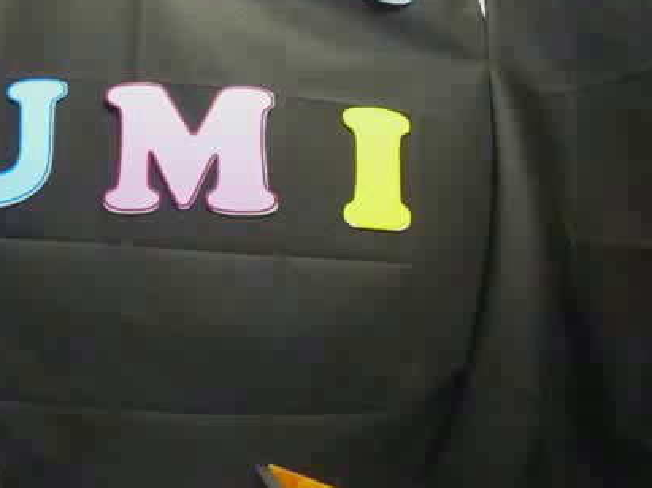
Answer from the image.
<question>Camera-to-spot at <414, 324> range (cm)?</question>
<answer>approx. 110.4 cm</answer>
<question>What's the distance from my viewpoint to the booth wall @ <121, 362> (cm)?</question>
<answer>approx. 87.9 cm</answer>
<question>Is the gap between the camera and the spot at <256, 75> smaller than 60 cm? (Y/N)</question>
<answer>N</answer>
